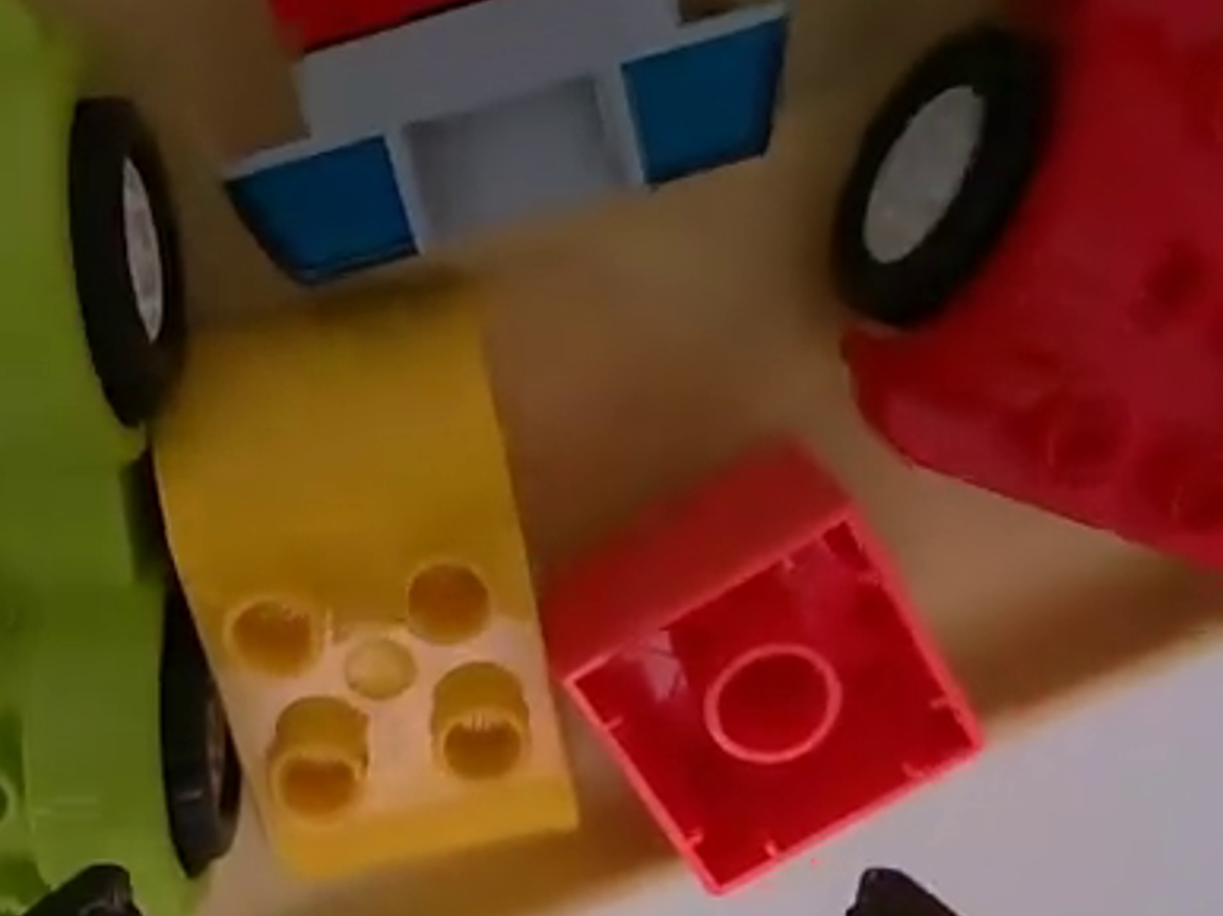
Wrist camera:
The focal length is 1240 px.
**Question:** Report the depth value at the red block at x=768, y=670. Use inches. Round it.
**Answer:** Close to 5 in.

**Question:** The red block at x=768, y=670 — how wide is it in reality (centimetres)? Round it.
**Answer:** I'd put it at 3 cm.

